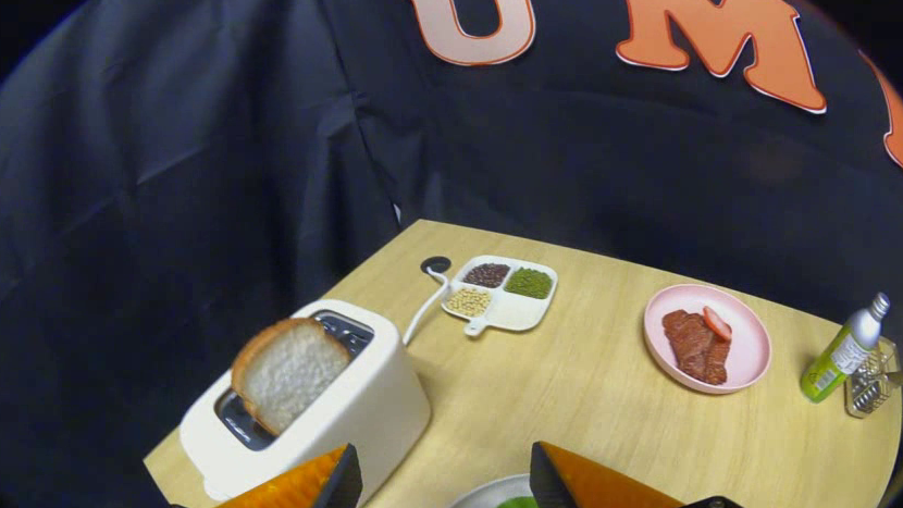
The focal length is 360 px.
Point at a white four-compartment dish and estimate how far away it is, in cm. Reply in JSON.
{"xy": [516, 311], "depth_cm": 49.1}
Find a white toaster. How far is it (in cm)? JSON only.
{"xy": [371, 412], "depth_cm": 26.5}
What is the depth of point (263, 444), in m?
0.211
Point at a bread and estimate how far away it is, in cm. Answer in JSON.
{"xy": [288, 363], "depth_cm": 22.8}
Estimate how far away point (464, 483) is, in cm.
31.9
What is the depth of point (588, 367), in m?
0.412
